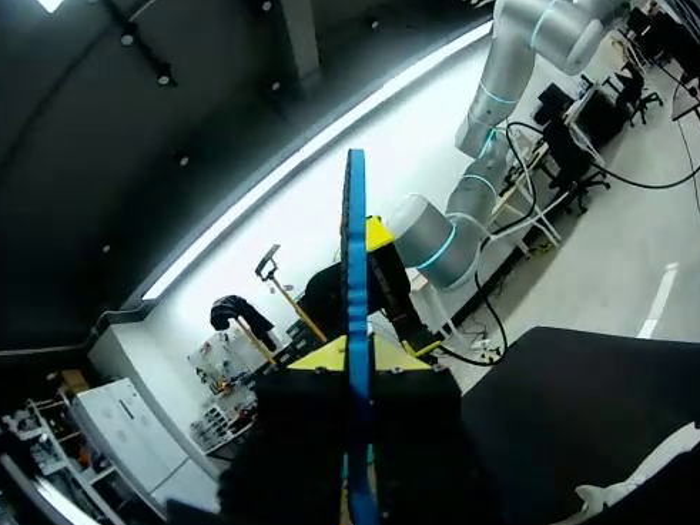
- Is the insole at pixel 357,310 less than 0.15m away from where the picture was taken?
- Yes
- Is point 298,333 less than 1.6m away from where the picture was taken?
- No
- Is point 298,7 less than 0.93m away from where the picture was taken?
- No
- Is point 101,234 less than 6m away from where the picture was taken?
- Yes
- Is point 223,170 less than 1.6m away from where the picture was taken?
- No
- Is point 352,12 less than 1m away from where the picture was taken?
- No
